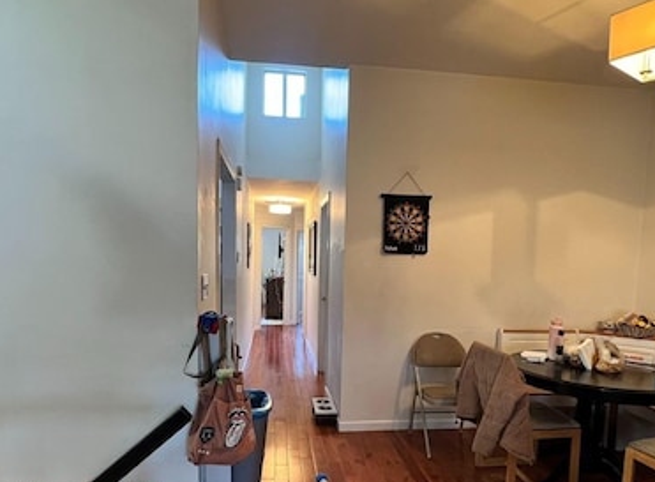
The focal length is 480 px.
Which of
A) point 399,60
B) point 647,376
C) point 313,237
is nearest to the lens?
point 647,376

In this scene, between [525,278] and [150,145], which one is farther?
[525,278]

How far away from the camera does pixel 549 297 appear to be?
3906 millimetres

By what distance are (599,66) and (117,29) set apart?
337 centimetres

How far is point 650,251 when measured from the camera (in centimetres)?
388

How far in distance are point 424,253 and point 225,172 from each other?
1649 mm

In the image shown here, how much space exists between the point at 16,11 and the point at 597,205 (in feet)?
13.3

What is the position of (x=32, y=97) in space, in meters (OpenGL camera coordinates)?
(-1.25, 0.59, -2.12)

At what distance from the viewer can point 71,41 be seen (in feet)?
7.03

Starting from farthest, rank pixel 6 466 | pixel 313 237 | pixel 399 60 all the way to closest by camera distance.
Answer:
pixel 313 237 > pixel 399 60 > pixel 6 466

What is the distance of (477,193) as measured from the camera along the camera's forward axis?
387 centimetres

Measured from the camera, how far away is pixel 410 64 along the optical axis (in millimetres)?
3752

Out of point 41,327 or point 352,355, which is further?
point 352,355

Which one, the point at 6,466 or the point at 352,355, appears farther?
the point at 352,355

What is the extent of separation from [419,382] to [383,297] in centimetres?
72

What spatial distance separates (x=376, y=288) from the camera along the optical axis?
376 centimetres

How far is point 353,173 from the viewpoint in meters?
3.77

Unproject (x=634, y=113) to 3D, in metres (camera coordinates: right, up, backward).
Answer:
(2.54, 1.03, -4.02)

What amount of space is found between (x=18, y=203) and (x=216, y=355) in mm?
1066

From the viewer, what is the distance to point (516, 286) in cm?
388

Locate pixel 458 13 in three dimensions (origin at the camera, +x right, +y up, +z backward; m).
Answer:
(0.83, 1.42, -3.17)

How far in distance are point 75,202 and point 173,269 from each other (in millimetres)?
503

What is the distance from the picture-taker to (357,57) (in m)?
3.67
